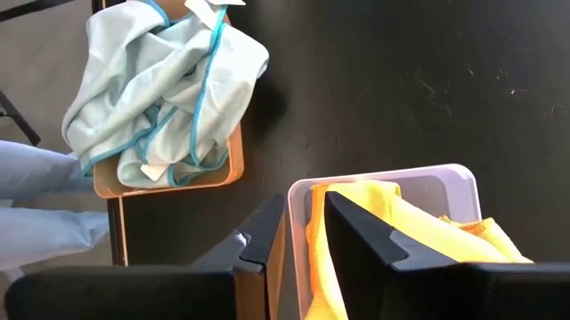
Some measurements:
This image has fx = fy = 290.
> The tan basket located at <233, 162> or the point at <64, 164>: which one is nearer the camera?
the tan basket located at <233, 162>
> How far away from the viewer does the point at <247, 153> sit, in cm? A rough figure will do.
40 cm
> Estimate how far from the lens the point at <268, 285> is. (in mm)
61 mm
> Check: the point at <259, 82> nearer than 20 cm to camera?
no
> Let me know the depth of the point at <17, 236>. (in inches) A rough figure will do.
28 in
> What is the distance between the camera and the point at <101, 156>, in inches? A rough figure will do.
14 in
